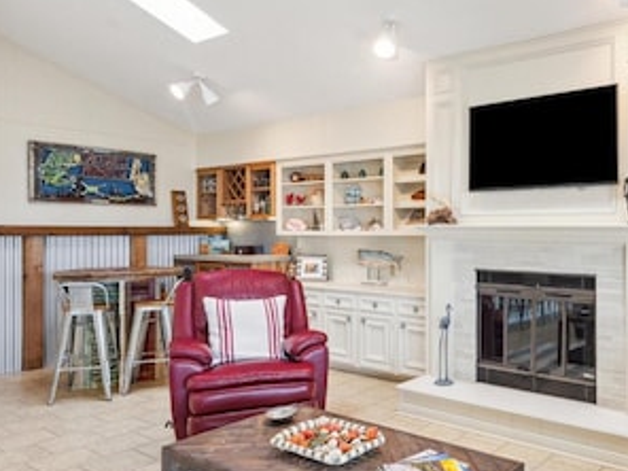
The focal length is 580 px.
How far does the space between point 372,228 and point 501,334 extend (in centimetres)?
172

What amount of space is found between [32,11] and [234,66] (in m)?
1.62

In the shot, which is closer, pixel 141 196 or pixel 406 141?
pixel 406 141

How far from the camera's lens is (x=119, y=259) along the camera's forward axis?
21.1 ft

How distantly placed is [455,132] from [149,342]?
3.28 meters

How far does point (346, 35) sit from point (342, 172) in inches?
64.9

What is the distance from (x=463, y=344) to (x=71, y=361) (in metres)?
3.46

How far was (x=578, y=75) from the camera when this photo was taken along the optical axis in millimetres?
3391

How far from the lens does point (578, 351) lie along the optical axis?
3.50 metres

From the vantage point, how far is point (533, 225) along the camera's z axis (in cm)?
356

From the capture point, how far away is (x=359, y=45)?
4.24 meters

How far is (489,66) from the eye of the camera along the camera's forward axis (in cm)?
384

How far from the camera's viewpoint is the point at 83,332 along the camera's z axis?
5.15 meters

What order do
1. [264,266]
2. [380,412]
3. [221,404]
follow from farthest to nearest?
[264,266], [380,412], [221,404]

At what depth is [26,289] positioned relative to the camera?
19.3 ft

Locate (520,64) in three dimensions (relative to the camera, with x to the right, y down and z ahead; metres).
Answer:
(1.41, -1.16, 3.67)

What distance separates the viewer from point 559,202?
3522mm

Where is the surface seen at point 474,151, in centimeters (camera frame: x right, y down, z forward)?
(115, -60, 392)

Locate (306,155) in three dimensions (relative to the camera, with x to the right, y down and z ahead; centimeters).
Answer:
(-1, -78, 573)

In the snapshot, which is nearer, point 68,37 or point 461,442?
point 461,442

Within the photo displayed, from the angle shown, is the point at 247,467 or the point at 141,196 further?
the point at 141,196

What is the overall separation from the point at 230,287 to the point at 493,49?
2376 millimetres

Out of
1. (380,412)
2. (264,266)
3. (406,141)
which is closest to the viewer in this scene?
(380,412)
